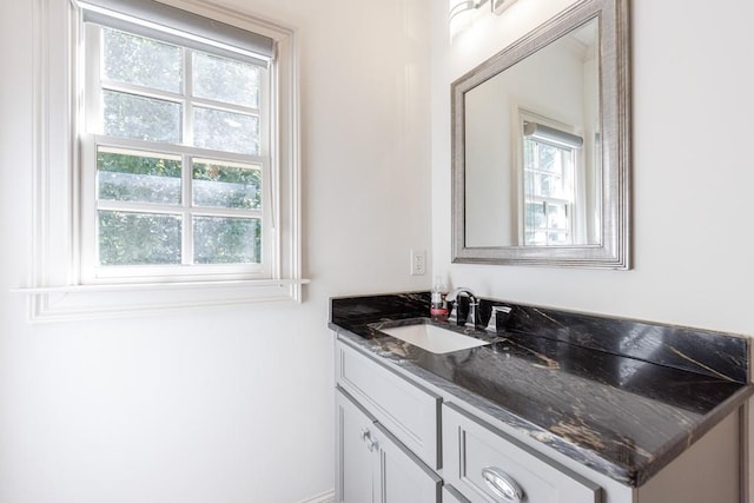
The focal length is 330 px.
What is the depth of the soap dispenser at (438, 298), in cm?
149.1
